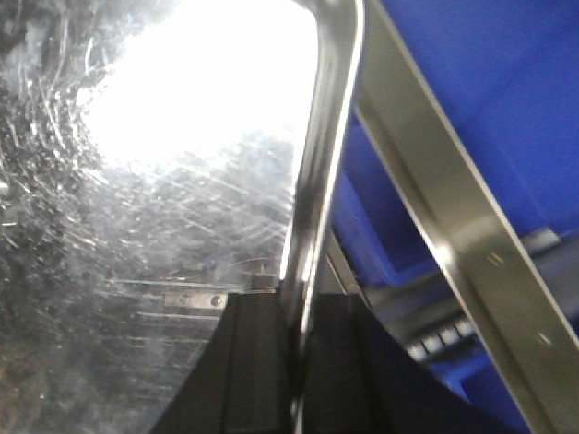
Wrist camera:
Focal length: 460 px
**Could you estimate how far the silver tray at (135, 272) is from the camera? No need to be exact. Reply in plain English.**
Estimated at 17 cm.

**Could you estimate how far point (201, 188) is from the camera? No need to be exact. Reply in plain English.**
Estimated at 17 cm.

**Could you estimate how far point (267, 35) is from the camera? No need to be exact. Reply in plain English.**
Estimated at 16 cm.

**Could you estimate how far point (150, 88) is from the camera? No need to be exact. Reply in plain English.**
Estimated at 16 cm.

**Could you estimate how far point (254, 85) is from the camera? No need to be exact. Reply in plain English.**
Estimated at 16 cm.

